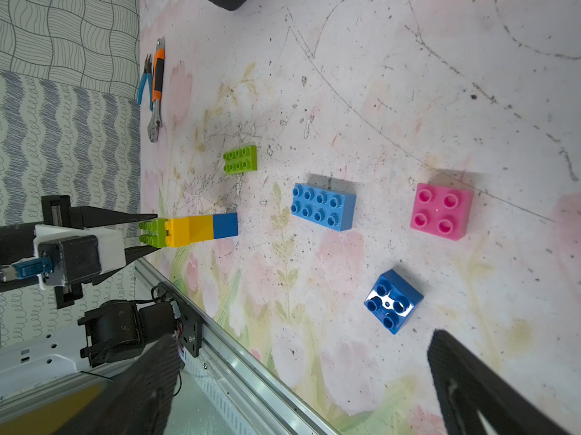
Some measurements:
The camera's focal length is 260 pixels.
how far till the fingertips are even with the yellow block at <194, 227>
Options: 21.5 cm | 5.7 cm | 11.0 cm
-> 21.5 cm
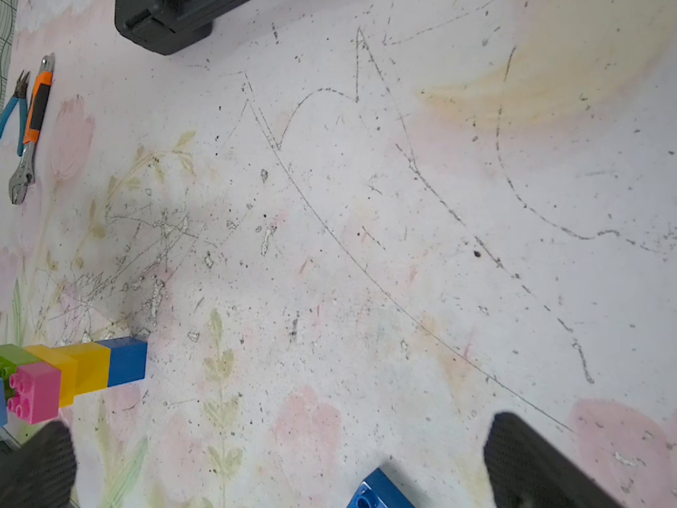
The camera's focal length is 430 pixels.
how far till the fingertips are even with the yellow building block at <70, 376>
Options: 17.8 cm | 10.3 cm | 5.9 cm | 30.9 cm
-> 17.8 cm
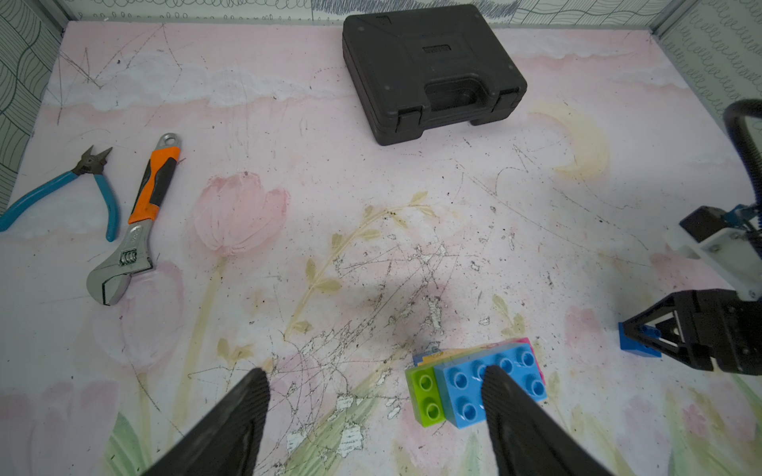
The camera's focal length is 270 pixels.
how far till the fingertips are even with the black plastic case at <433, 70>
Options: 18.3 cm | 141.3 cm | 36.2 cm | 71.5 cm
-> 36.2 cm
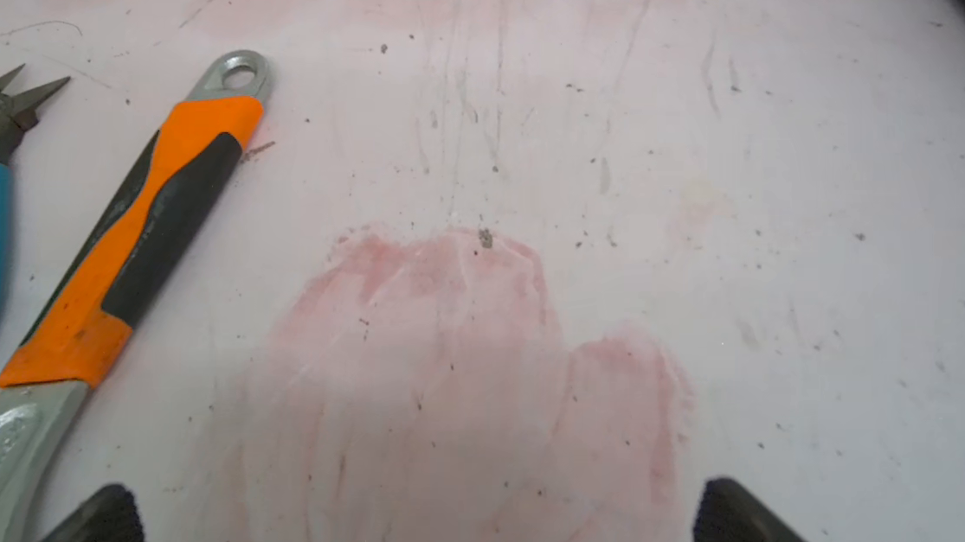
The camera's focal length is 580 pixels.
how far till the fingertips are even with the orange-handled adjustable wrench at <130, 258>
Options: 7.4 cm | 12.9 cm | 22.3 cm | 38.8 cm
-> 7.4 cm
